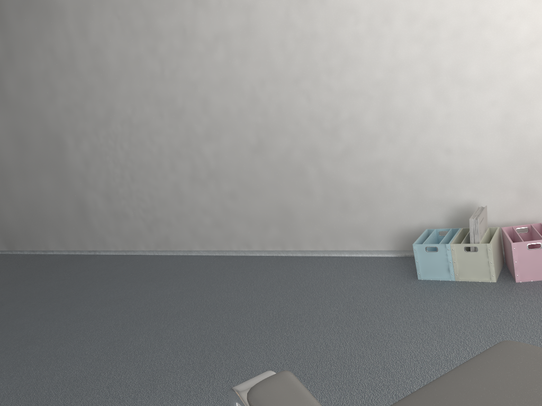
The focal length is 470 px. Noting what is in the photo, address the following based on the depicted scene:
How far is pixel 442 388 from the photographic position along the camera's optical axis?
715 mm

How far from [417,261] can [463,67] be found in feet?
3.28

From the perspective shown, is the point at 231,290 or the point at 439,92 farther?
the point at 231,290

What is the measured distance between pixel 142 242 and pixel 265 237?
4.49 ft

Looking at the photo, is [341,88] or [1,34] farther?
[1,34]

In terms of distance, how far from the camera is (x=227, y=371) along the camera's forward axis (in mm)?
1944

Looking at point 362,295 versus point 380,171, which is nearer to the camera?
point 362,295

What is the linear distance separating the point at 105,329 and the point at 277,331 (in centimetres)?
109

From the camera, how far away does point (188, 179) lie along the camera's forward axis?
3.64m

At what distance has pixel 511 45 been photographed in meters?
2.20

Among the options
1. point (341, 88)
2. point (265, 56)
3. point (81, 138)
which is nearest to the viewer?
point (341, 88)

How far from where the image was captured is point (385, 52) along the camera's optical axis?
2532 millimetres

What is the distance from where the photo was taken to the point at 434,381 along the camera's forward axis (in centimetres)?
74

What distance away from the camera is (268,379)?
39cm

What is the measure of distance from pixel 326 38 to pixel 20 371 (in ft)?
7.93

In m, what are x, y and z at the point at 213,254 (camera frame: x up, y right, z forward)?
(-0.40, -0.45, 3.68)

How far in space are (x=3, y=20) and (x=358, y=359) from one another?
4.48 meters

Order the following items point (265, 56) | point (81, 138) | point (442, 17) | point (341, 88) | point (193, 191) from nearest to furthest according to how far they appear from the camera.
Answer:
point (442, 17), point (341, 88), point (265, 56), point (193, 191), point (81, 138)

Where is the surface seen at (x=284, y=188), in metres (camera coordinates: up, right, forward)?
(0.10, 0.09, 3.15)

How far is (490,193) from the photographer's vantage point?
244cm

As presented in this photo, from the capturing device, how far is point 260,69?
300cm

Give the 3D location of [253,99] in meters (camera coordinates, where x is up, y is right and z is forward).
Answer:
(0.68, -0.11, 3.09)

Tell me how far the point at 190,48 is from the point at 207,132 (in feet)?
1.93
